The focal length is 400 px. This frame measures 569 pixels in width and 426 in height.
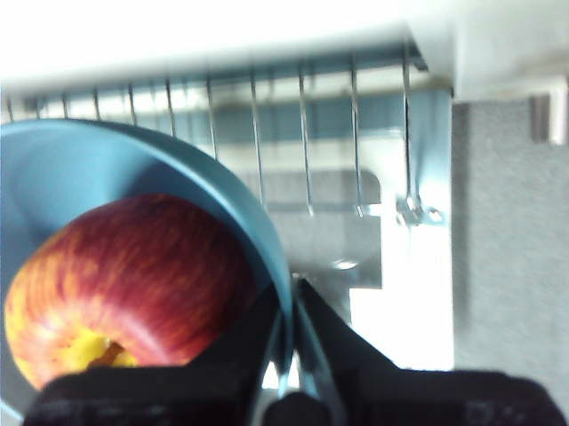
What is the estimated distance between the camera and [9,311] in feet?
0.390

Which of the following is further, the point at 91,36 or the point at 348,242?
the point at 348,242

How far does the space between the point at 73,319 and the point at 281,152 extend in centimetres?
18.6

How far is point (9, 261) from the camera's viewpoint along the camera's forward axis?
0.477 feet

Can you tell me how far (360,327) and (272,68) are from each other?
180 mm

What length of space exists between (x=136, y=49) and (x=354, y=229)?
0.539 ft

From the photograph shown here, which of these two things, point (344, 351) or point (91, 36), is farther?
point (91, 36)

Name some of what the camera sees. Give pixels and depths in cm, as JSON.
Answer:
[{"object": "bowl", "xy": [81, 169], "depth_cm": 13.9}, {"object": "apple", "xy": [124, 283], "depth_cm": 11.4}]

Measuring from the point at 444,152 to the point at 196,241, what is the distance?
0.547 feet

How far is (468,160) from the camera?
0.763ft

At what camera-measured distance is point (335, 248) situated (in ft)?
0.901

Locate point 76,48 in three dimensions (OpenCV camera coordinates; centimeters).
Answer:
(-9.9, -7.5, 18.4)

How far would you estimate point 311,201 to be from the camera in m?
0.274

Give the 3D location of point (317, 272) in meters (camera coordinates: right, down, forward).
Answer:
(0.018, 0.043, 0.283)

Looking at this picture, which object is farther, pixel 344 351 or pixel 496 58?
pixel 496 58

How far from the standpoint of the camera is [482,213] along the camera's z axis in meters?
0.235

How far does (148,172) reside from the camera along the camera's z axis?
140 mm

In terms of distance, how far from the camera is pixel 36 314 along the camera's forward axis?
11.4cm
